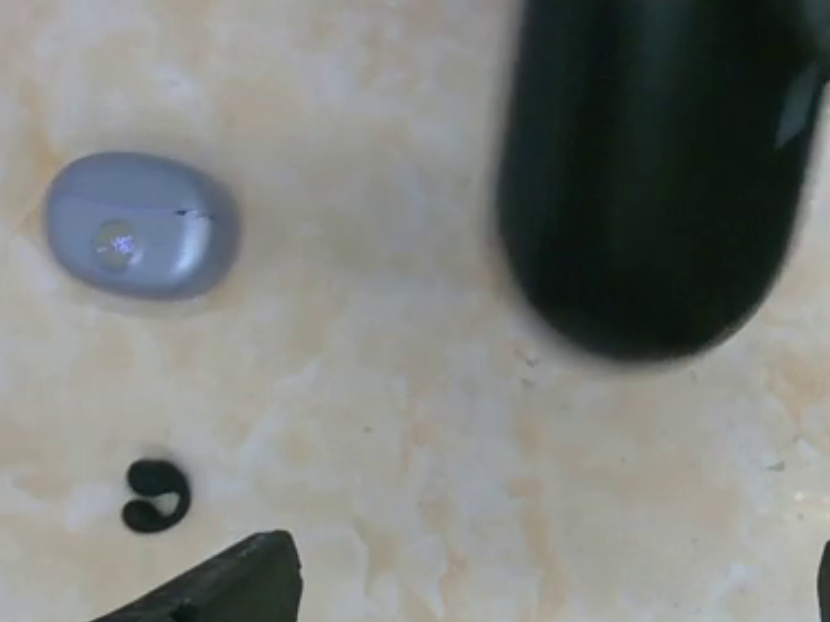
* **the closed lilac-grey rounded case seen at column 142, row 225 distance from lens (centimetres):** 30.4
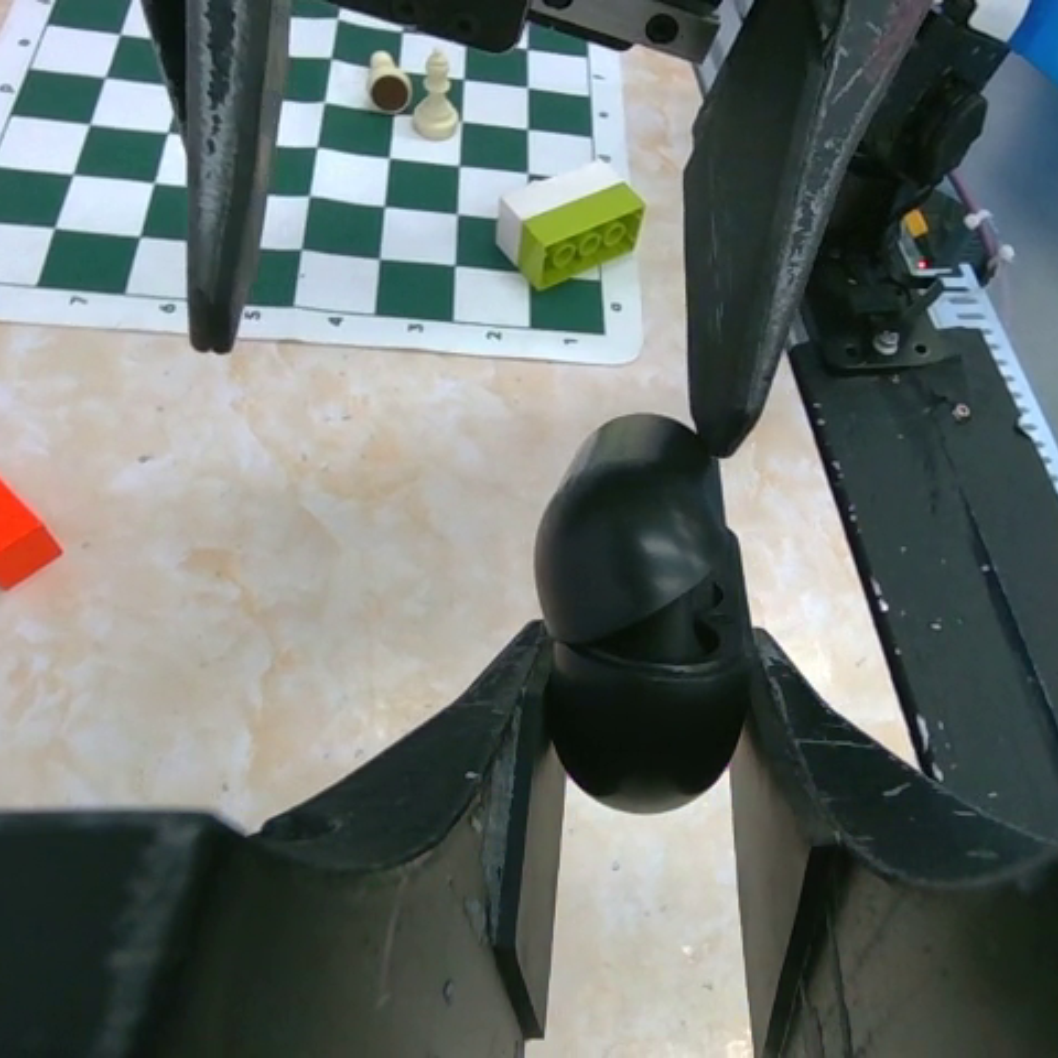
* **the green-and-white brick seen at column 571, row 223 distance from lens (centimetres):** 46.8
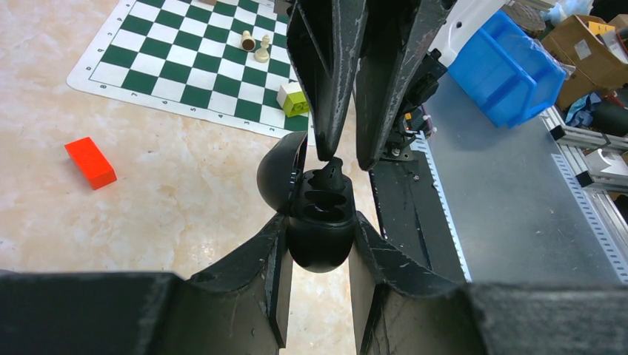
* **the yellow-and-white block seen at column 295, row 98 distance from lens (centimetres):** 47.6
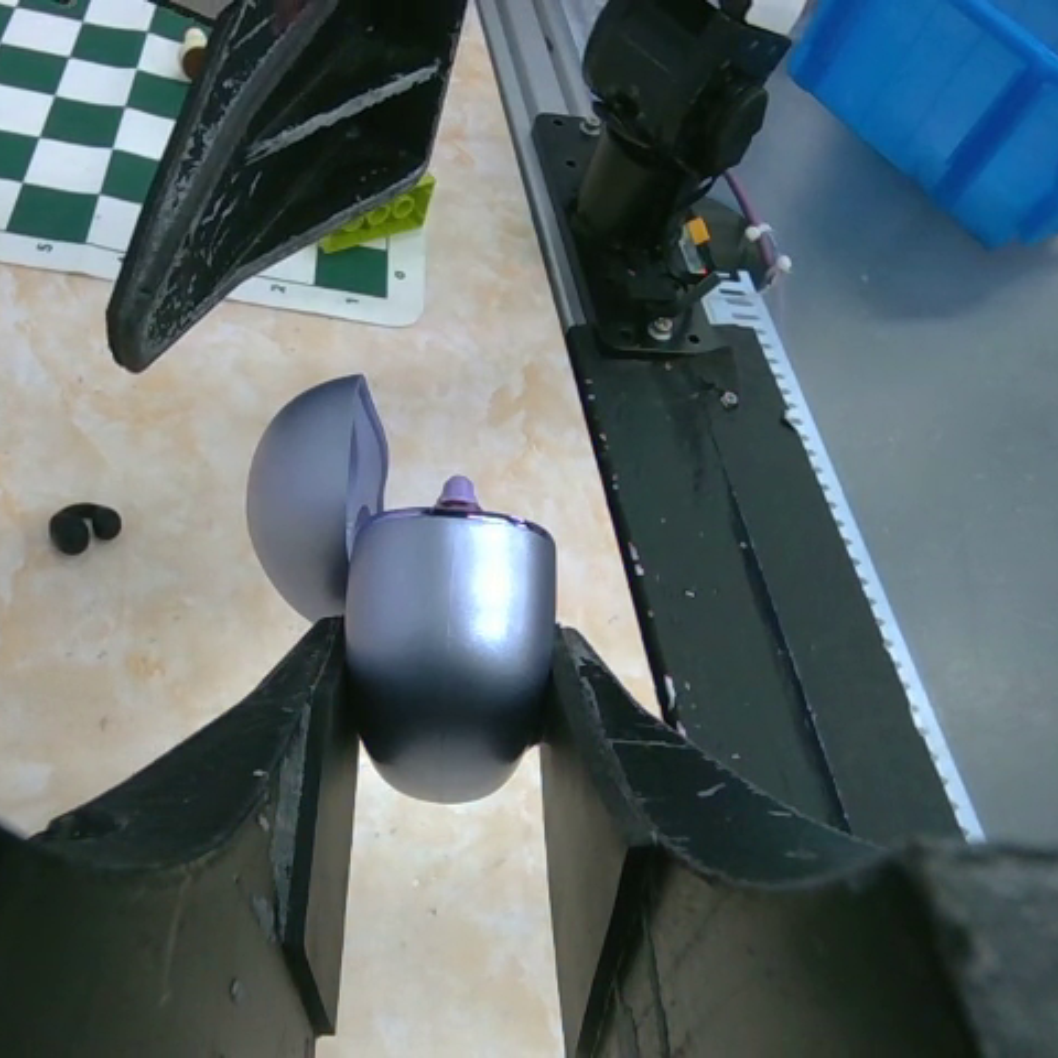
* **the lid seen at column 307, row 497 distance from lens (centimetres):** 12.5
